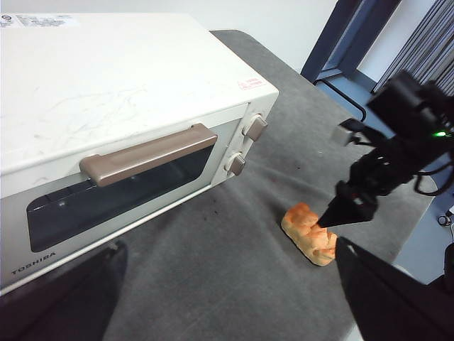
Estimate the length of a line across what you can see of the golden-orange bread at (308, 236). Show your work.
Real span: about 4.8 cm
Endpoints: (298, 247), (319, 226)
Span in pixels = sqrt((319 - 298)^2 + (247 - 226)^2) = 30 px
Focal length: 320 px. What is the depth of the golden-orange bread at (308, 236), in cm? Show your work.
Distance = focal length * real span / span in pixels = 320 * 4.8 / 30 = 51.2 cm
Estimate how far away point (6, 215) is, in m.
0.25
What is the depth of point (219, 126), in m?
0.39
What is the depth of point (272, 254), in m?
0.51
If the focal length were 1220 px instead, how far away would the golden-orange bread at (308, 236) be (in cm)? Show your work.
Distance = focal length * real span / span in pixels = 1220 * 4.8 / 30 = 195.2 cm
